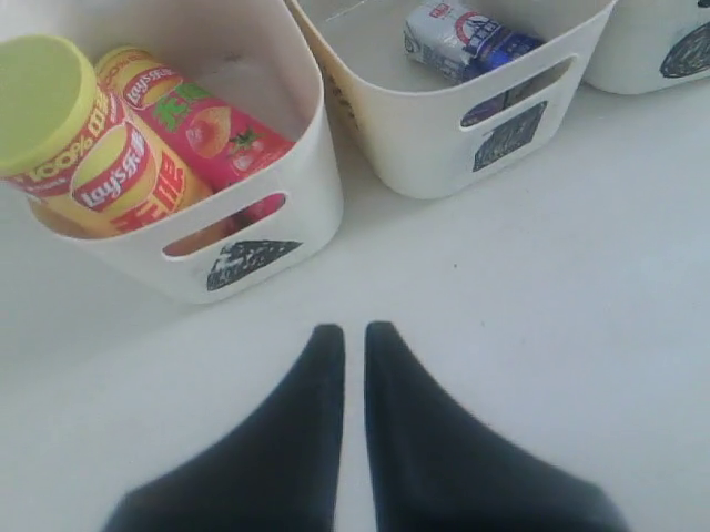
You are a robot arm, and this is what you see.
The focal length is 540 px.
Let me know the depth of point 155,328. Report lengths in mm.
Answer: I'd estimate 416 mm.
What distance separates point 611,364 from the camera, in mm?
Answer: Depth: 352 mm.
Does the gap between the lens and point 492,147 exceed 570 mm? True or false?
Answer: false
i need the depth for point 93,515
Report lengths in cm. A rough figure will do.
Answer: Somewhere near 36 cm.
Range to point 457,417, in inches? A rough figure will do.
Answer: Looks like 3 in.
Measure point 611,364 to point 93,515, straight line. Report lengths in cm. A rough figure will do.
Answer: That's roughly 35 cm.
